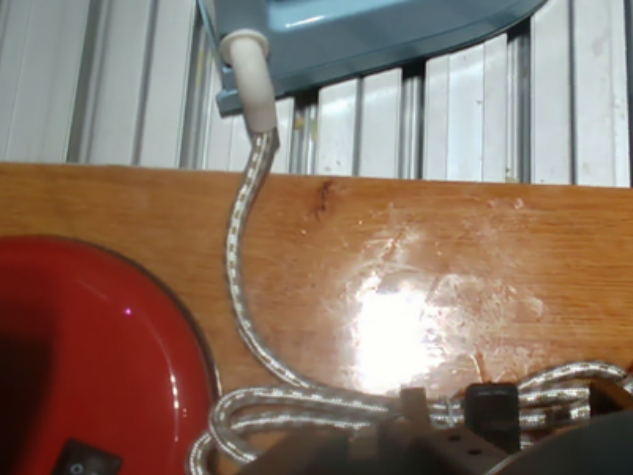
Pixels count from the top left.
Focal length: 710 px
The depth of the spot at pixel (545,193) is 284 mm.
The segment joining the spot at pixel (524,62) and the spot at pixel (543,38) has a length of 13 mm.
Looking through the camera, the spot at pixel (245,180) is about 281 mm away.
The real-world distance between the spot at pixel (433,229) and the spot at pixel (269,250) is approximately 66 mm.
The spot at pixel (433,229) has a depth from the camera of 284 mm.
From the viewpoint of this photo, the spot at pixel (150,373) is 254 mm away.
Between the spot at pixel (545,193) and the spot at pixel (245,180), the distance is 121 mm.
In this image, the depth of the spot at pixel (524,62) is roughly 303 mm.
